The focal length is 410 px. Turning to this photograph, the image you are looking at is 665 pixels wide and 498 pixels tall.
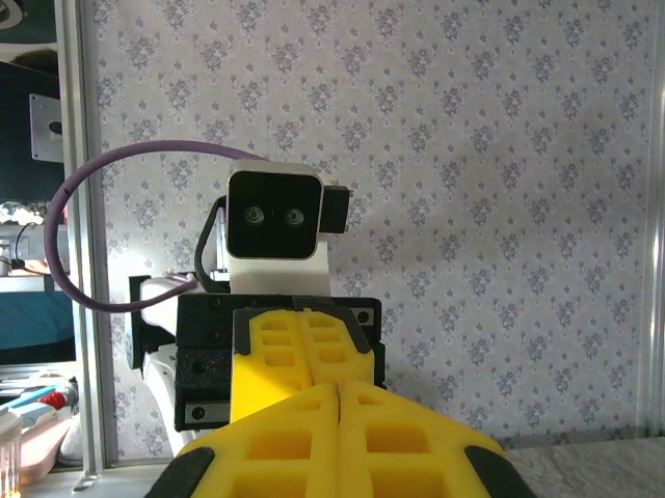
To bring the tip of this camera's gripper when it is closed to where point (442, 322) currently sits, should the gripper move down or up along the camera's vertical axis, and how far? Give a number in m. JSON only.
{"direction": "down", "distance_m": 0.097}

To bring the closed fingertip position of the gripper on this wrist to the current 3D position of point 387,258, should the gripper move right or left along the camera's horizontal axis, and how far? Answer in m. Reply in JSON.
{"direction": "right", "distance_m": 0.093}

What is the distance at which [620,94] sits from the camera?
0.750 metres

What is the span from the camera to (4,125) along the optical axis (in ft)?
2.257

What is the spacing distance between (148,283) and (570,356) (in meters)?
0.756

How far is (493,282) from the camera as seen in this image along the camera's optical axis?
2.440ft

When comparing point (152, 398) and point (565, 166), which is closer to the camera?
point (152, 398)

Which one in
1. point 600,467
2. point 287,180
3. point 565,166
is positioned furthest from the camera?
point 565,166

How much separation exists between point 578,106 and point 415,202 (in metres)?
0.358

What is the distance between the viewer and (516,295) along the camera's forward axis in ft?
2.463

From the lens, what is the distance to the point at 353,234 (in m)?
0.710

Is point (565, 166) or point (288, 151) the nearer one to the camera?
point (288, 151)

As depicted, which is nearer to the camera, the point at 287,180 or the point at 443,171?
the point at 287,180

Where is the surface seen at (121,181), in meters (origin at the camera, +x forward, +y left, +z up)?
(0.663, 0.350, 0.113)

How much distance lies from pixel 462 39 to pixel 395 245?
38.4 centimetres

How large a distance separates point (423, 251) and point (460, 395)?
0.921 feet

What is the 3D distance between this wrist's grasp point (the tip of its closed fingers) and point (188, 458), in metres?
0.039

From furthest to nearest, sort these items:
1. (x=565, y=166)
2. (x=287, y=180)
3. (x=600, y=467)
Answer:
(x=565, y=166) > (x=600, y=467) > (x=287, y=180)

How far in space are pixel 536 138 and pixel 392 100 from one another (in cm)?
27.7

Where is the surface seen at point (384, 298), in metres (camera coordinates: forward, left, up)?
(0.722, -0.091, -0.087)

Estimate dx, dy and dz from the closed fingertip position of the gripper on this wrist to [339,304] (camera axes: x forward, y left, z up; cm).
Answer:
(11.3, -0.2, 0.7)

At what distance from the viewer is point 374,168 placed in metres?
0.708

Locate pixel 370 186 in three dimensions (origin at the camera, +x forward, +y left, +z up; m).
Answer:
(0.709, -0.064, 0.110)

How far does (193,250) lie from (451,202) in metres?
0.457

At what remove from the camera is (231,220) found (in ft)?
0.605

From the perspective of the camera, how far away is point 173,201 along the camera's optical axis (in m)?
0.674

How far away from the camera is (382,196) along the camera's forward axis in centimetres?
71.2
